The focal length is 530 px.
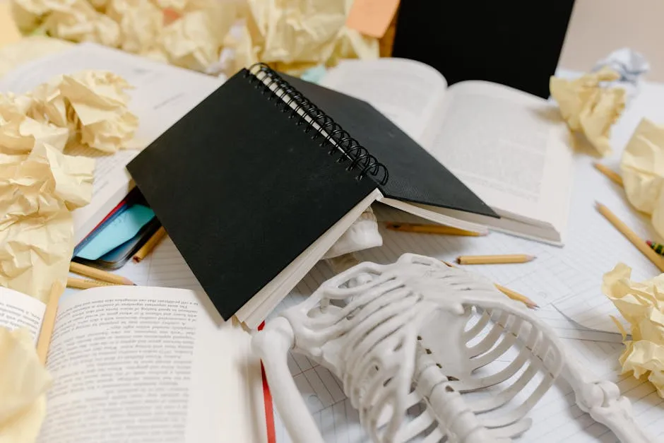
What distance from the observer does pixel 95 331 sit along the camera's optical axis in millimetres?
487

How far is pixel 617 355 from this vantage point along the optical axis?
56cm

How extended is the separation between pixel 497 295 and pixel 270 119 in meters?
0.33

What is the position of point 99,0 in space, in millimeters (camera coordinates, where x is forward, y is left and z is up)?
(991, 433, 413)

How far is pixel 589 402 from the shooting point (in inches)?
18.5

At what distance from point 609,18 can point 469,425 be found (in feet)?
3.50

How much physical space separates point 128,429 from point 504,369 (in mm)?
323

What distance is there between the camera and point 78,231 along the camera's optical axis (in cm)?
60

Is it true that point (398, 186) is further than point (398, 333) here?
Yes

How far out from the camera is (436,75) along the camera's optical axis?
95cm

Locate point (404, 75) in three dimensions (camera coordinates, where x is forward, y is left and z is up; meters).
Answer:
(0.95, -0.13, 0.26)

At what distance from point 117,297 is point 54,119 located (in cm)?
31

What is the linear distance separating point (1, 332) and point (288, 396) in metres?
0.23

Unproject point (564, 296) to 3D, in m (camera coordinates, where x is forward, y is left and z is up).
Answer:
(0.62, -0.27, -0.09)

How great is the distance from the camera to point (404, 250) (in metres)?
0.66

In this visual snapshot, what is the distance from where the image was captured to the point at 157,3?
39.4 inches

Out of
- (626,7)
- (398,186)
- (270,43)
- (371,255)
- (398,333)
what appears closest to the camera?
(398,333)

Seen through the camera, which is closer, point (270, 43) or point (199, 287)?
point (199, 287)

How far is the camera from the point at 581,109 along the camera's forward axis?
857 millimetres

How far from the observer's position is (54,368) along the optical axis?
460 millimetres

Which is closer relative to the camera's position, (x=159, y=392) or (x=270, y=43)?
(x=159, y=392)

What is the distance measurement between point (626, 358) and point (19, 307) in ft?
1.93

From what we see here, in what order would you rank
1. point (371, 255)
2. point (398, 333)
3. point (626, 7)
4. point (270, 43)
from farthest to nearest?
point (626, 7) → point (270, 43) → point (371, 255) → point (398, 333)
